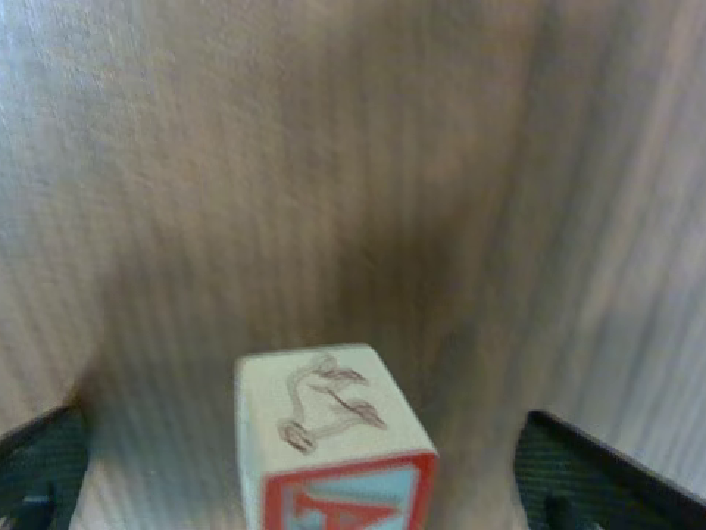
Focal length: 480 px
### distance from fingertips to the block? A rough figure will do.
around 20 millimeters

